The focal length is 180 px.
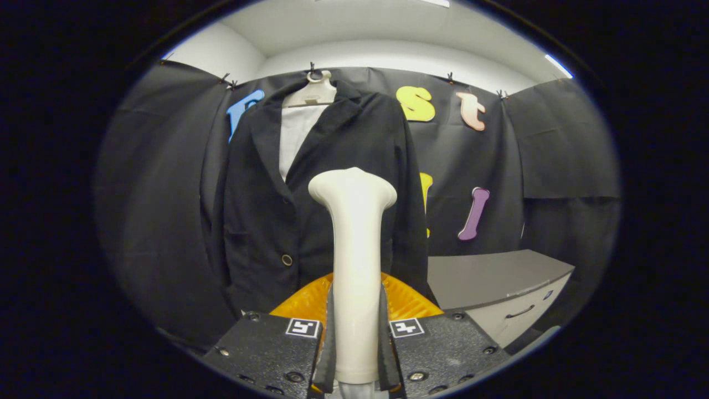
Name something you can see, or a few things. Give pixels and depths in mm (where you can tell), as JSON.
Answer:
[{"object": "garment steamer", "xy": [354, 233], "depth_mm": 126}, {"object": "dark handle", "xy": [519, 312]}, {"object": "white panel", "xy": [293, 136], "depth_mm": 313}, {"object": "white hanger", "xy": [313, 91]}, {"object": "round button", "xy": [286, 259], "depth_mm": 270}, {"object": "black booth wall", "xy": [160, 194]}]

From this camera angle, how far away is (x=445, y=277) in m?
0.34

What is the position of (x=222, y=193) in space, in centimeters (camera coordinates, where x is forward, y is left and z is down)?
(30.6, 30.0, -2.1)

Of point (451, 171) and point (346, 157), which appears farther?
point (451, 171)

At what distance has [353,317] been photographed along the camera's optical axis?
0.08 m

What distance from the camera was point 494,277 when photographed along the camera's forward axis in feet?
0.97

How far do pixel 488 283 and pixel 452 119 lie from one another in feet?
2.65

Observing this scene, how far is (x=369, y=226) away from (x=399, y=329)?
0.09 metres

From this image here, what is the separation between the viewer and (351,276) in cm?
10.7

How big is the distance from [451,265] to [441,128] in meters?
0.67

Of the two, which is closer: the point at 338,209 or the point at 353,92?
the point at 338,209

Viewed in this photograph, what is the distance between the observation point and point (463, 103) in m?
0.68

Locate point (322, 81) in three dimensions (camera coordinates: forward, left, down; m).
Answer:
(0.338, 0.093, -0.348)

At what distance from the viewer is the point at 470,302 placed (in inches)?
8.68

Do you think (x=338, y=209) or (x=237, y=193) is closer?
(x=338, y=209)

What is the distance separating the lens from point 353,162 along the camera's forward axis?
29.1 centimetres

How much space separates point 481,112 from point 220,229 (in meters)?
1.22

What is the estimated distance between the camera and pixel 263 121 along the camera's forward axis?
0.949ft
